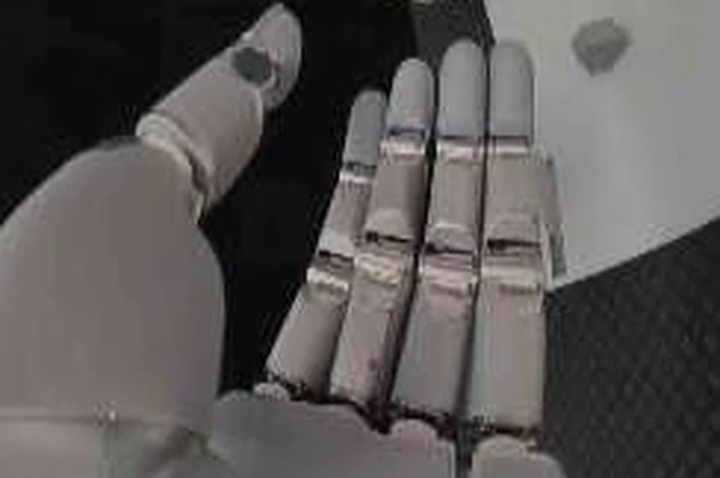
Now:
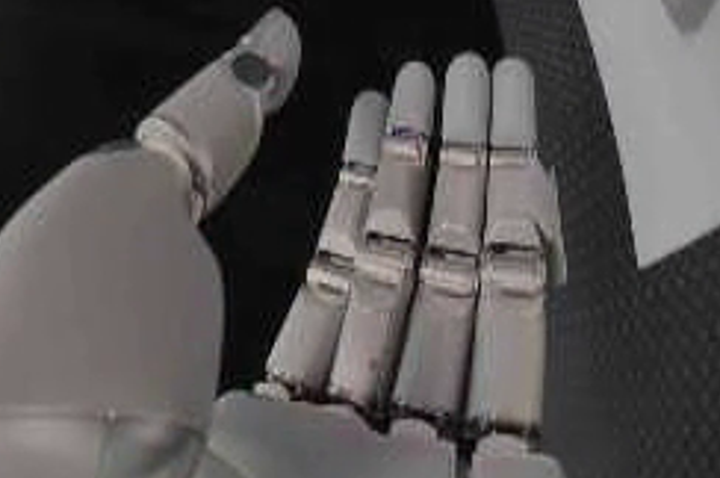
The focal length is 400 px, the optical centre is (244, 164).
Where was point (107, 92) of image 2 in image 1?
[30, 100]
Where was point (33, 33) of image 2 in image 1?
out of view
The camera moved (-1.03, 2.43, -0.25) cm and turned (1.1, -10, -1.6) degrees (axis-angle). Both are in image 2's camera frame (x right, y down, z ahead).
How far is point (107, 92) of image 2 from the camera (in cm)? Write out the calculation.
Match in image 1: (30, 100)
Lens distortion: too large to triangulate
Estimated depth ≈ 87.3 cm
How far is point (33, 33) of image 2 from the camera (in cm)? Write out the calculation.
Match in image 1: out of view, so can't triangulate
Estimated depth ≈ 102.4 cm
